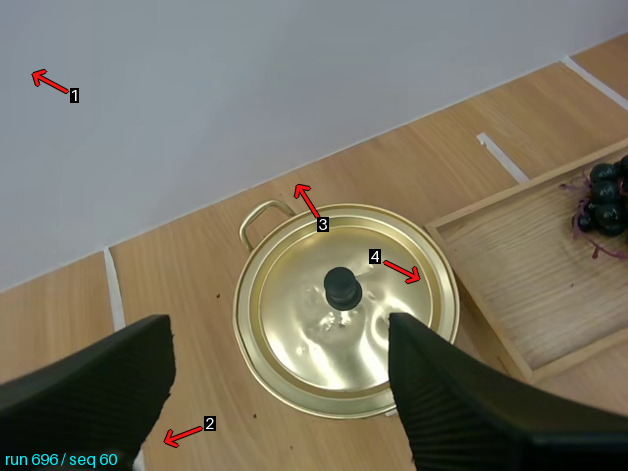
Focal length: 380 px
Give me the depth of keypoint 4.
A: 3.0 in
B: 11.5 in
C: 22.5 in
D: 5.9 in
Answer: B
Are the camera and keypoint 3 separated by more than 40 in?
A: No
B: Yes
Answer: A
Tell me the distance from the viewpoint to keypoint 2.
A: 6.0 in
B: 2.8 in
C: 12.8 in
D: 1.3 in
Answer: C
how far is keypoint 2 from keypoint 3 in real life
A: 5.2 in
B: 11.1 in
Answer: B
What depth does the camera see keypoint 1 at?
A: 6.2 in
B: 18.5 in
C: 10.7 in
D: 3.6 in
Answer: C
